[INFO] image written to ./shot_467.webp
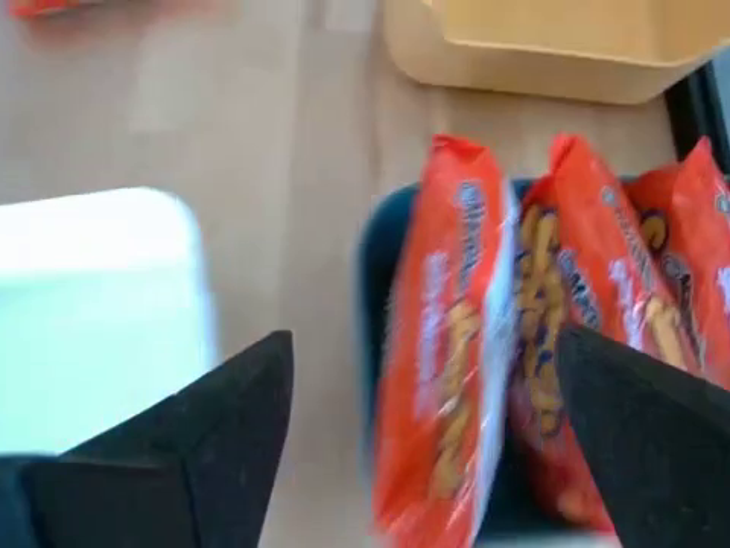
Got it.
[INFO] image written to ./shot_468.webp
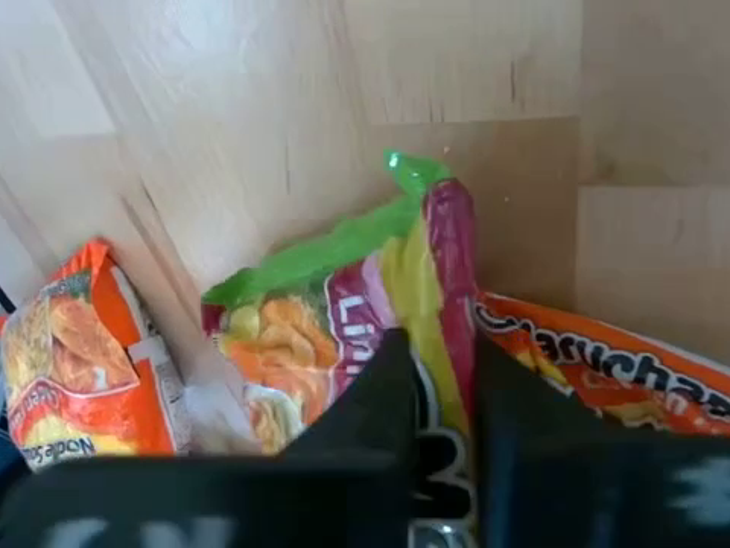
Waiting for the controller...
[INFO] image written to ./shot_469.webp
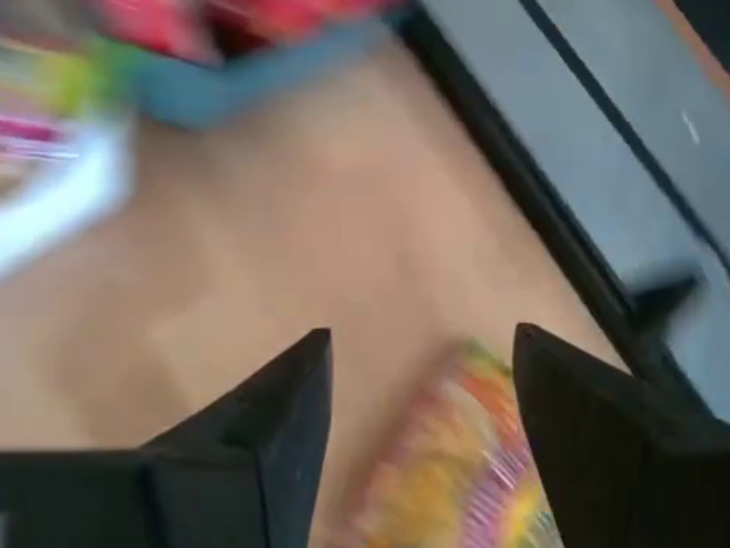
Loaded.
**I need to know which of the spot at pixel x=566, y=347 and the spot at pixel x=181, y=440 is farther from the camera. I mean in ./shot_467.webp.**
The spot at pixel x=566, y=347.

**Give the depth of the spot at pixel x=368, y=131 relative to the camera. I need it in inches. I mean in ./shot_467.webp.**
11.4 in.

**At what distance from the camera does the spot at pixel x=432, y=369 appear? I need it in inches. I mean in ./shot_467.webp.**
5.5 in.

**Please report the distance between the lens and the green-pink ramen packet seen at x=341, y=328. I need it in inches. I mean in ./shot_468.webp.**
4.5 in.

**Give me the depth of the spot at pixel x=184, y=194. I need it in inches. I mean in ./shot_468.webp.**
6.4 in.

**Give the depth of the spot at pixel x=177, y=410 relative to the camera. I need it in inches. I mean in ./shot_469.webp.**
9.6 in.

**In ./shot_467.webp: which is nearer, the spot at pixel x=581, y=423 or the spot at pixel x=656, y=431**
The spot at pixel x=656, y=431.

